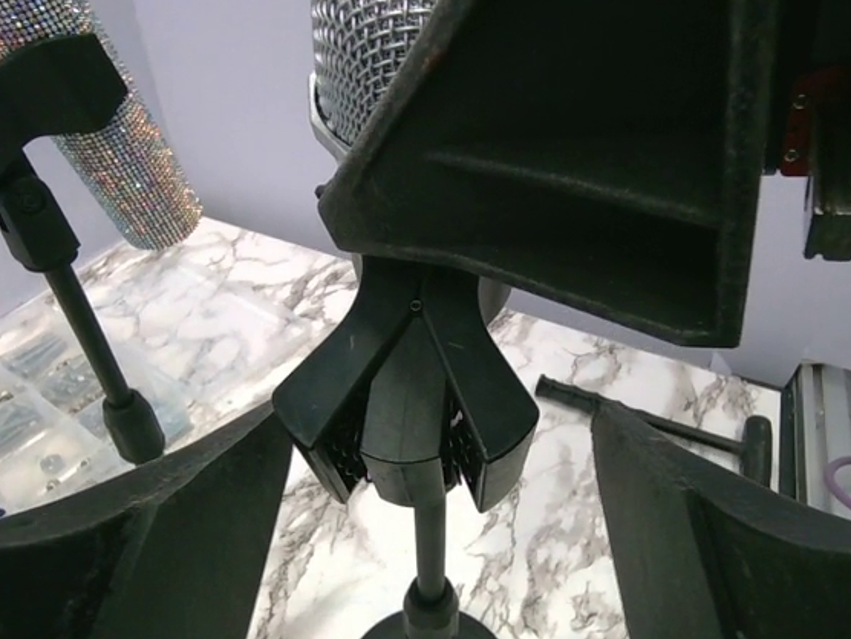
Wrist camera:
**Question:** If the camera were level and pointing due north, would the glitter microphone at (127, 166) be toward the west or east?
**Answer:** West.

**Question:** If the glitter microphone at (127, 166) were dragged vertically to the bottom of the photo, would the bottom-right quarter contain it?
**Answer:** No.

